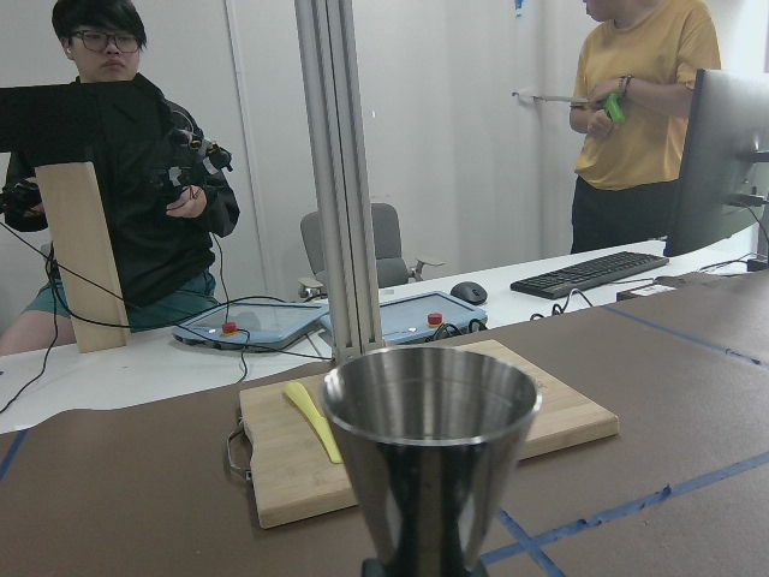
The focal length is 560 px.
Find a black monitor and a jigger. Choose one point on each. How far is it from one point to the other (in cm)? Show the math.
Black monitor: at (725, 165), depth ≈ 102.8 cm
Jigger: at (425, 493), depth ≈ 17.7 cm
Gap across the image ≈ 68.3 cm
Depth gap = 102.8 − 17.7 = 85.1 cm
Straight-line distance = √(gap across the image² + depth gap²) = √(68.3² + 85.1²) = 109.1 cm
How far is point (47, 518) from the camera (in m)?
0.47
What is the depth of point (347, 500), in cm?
44.4
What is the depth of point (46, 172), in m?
1.11
